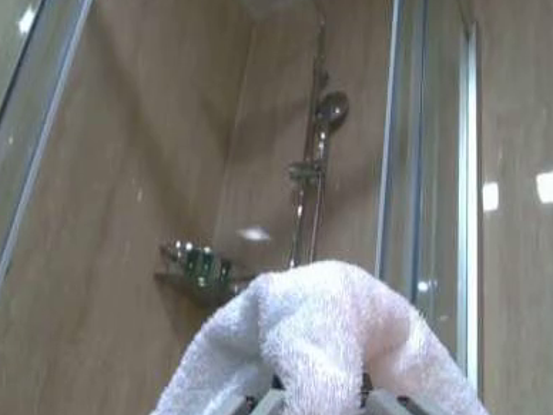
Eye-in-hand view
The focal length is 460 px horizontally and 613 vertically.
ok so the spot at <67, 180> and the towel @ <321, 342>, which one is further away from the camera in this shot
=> The spot at <67, 180>
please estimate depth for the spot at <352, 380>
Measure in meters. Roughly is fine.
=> 0.18 metres
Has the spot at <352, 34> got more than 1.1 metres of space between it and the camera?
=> Yes
